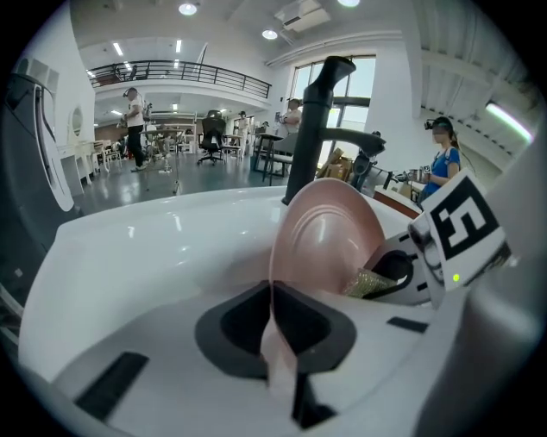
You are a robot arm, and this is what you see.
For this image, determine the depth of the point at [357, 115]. 288.5 centimeters.
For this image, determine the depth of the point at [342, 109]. 311.1 centimeters.
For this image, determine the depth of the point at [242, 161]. 344.4 centimeters.
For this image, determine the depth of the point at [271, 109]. 486.2 centimeters.
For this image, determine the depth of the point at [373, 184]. 268.0 centimeters.
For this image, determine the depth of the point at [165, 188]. 125.3 centimeters.
